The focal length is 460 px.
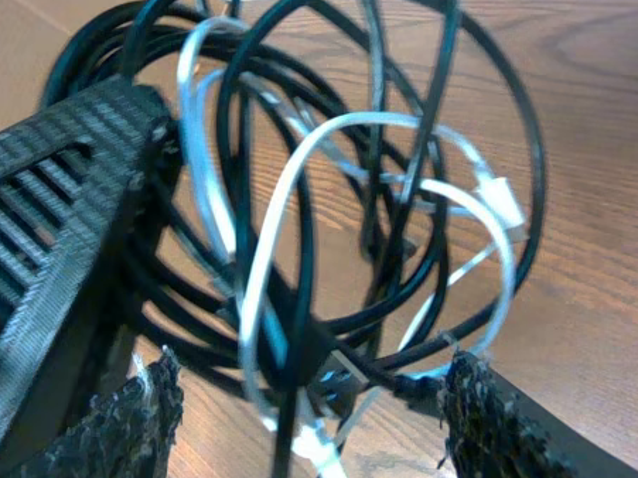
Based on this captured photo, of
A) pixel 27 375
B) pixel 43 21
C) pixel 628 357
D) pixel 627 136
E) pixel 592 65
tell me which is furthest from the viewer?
pixel 43 21

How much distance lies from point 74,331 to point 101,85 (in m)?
0.05

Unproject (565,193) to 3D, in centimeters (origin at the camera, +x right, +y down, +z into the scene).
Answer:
(22.6, -4.2, 42.9)

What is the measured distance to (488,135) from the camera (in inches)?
19.25

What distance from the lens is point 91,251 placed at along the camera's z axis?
0.283 ft

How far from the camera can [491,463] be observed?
0.07m

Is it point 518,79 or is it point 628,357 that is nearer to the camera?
point 628,357

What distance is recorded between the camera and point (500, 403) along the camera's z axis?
7.3 cm

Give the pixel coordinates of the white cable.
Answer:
(498,198)

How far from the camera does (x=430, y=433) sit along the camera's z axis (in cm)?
42.9

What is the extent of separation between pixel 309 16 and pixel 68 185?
0.71 meters

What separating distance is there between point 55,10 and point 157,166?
0.77m

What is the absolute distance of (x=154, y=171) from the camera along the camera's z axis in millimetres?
97

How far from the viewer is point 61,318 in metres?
0.08

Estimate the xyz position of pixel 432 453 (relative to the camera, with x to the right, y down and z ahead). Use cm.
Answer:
(10.3, 19.6, 42.4)

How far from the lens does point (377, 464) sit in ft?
1.47

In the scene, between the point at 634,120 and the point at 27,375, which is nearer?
the point at 27,375

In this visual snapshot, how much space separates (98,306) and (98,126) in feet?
0.12
